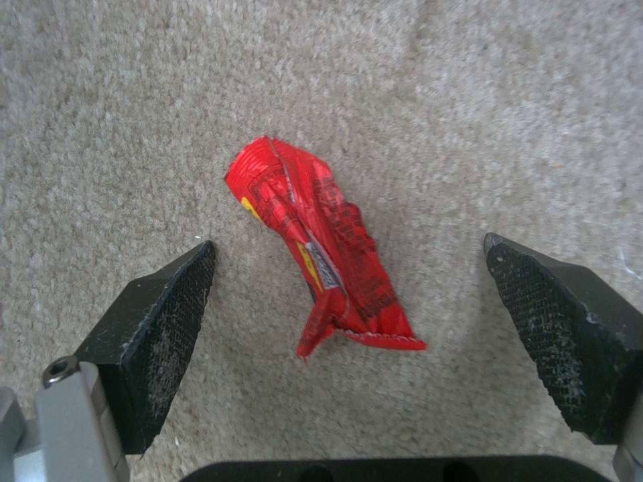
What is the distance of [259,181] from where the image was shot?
135 mm

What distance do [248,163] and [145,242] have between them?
5.7 cm

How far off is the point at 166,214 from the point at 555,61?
0.18m

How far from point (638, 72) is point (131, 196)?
0.23m

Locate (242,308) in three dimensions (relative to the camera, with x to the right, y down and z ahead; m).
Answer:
(-0.037, 0.024, 0.148)

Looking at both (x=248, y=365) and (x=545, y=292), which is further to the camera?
(x=248, y=365)

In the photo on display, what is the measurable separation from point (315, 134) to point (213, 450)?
12.0cm

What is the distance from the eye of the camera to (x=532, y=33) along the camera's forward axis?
0.14m

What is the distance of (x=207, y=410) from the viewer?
150 mm

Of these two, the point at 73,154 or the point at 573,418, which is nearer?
the point at 573,418

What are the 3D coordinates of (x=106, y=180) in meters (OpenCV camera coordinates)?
(-0.098, -0.020, 0.147)

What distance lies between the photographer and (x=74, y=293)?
0.486 feet

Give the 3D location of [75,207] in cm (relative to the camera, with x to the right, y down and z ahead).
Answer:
(-11.3, -1.1, 14.7)

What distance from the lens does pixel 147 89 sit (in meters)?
0.14

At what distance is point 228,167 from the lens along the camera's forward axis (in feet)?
0.48

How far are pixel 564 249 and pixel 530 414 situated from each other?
6.0 centimetres

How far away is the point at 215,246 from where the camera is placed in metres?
0.15

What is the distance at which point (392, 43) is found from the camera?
5.65 inches

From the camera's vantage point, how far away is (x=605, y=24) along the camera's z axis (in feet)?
0.47

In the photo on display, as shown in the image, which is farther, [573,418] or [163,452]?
[163,452]
